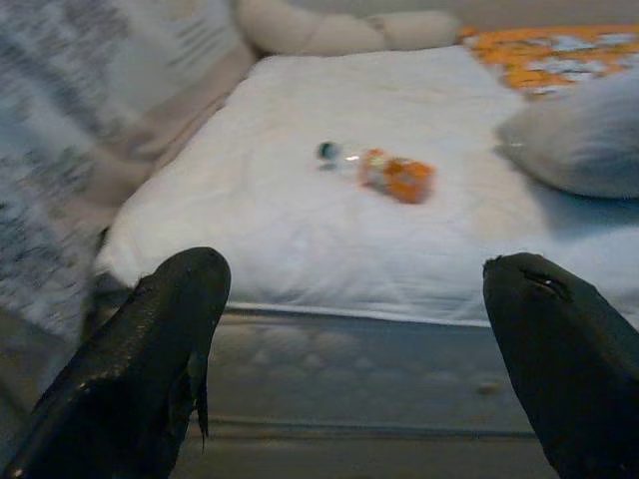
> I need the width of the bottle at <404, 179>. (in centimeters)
5.5 centimeters
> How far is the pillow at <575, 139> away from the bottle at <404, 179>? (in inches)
7.8 inches
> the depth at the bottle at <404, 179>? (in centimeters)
55.1 centimeters
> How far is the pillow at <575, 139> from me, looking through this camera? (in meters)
0.457 meters
